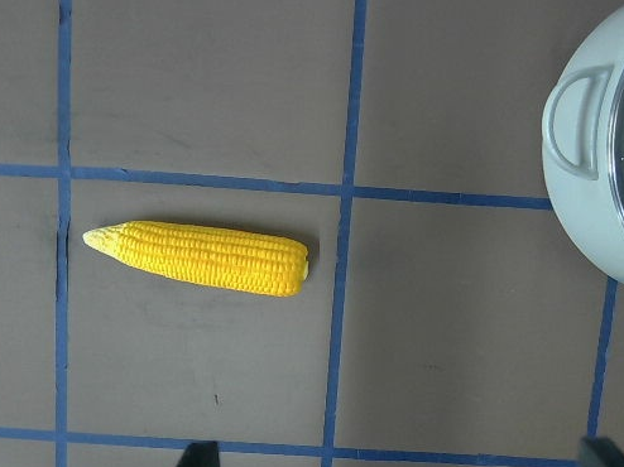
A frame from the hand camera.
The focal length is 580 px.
If this photo were mirrored horizontally, on which side of the gripper would the corn appear, right or left?
Right

If someone said the camera shows the corn on the gripper's right, would you agree or disagree?
Disagree

